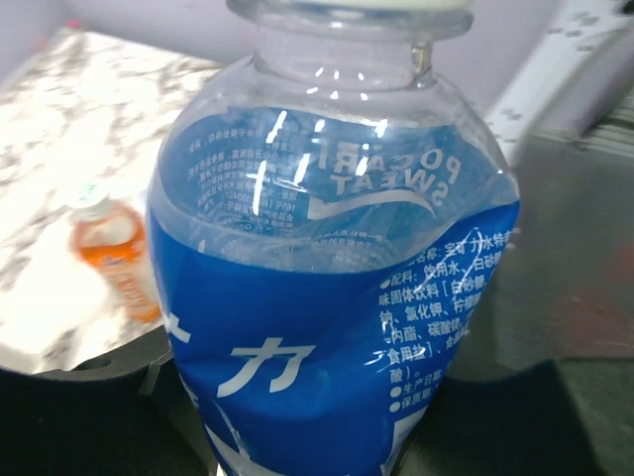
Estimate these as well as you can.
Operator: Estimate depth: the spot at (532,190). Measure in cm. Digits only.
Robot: 67.8
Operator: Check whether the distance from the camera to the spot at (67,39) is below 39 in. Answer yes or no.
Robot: yes
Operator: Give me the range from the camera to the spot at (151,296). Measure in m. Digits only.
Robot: 0.432
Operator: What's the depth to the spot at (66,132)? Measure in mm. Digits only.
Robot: 628
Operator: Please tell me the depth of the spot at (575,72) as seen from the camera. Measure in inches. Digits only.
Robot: 15.4
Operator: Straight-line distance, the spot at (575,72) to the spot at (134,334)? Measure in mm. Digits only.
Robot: 570
